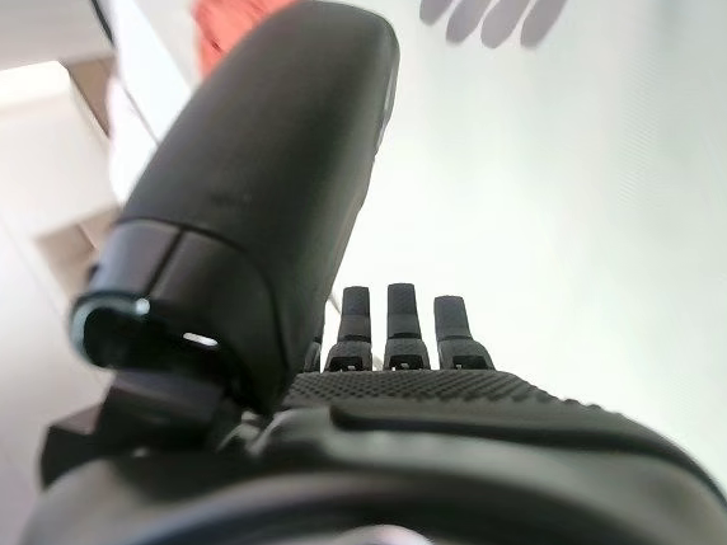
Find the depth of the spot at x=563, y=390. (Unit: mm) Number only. 366
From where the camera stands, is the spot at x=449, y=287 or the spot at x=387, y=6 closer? spot at x=387, y=6
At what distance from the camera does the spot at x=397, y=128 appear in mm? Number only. 374
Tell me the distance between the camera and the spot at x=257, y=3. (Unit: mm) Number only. 399
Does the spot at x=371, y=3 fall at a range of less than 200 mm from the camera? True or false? false
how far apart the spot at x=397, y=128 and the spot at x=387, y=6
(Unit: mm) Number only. 100
